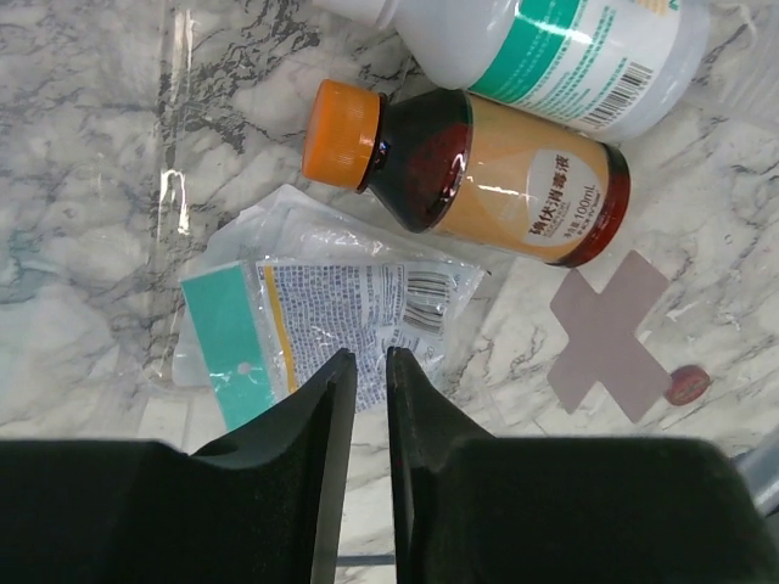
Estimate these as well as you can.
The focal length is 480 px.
Planning a pinch grasp on the brown bottle near (460, 164): how wide is it (cm)? Digits only.
3.9

What is the longest measurement of the brown bottle near (460, 164) (cm)? Digits only.
10.0

Please tell me the depth of the white bottle near (601, 67) as seen from the camera. Use cm. Digits only.
12.1

Give me the direct distance from the white bottle near (601, 67) to the orange cap near (345, 114). Use cm. Digits only.
6.7

How far away does the brown bottle near (460, 164) sit from the point where this was shot (cm)? Digits only.
13.1

